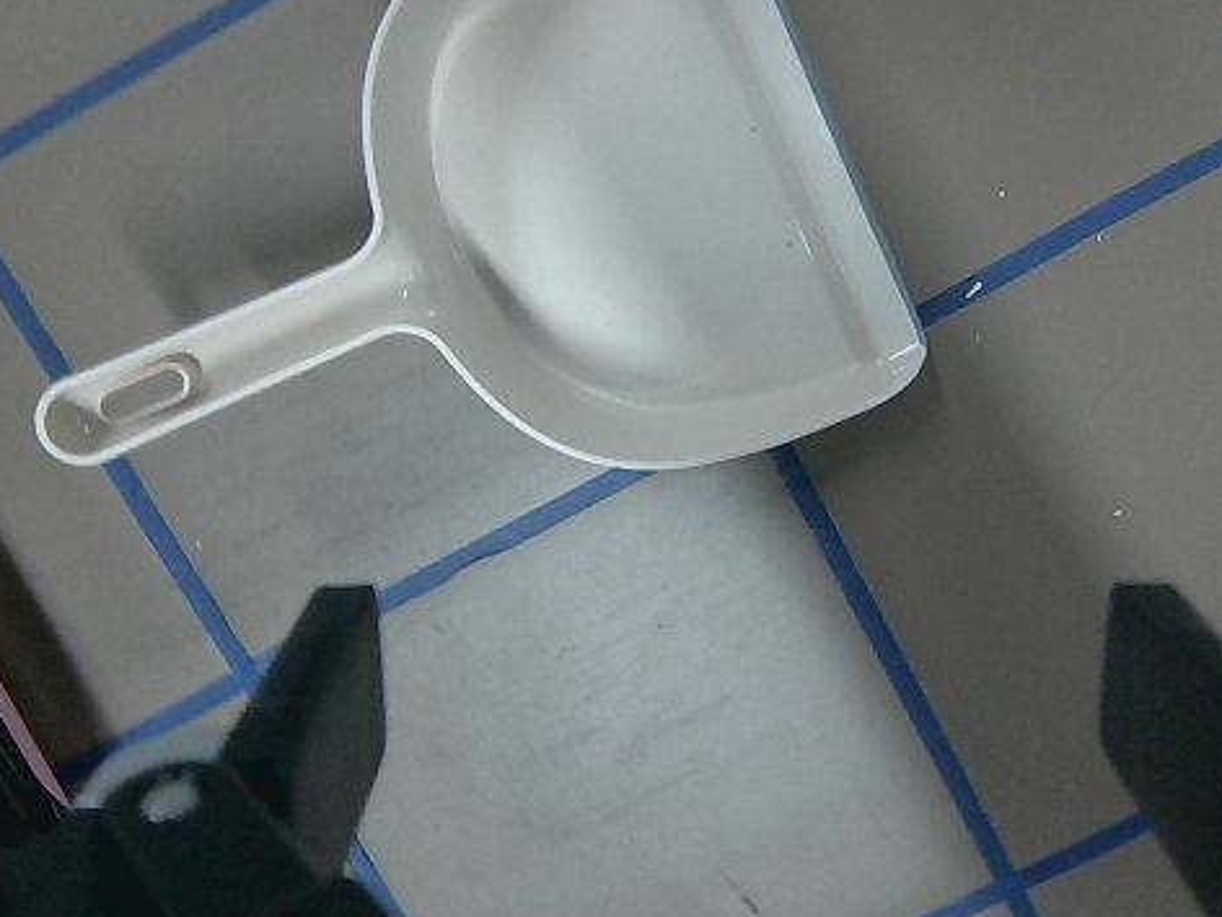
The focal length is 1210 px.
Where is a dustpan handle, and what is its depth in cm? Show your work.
Location: (94, 415)
Edge pixels: (43, 440), (416, 272)
Span in pixels = √((416 − 43)² + (440 − 272)²) = 409 px
True span ≈ 13.1 cm
Depth = focal length × true span / span in pixels = 1210 × 13.1 / 409 = 38.8 cm
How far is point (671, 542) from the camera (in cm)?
49.5
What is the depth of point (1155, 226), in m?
0.478
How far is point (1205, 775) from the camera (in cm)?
11.7
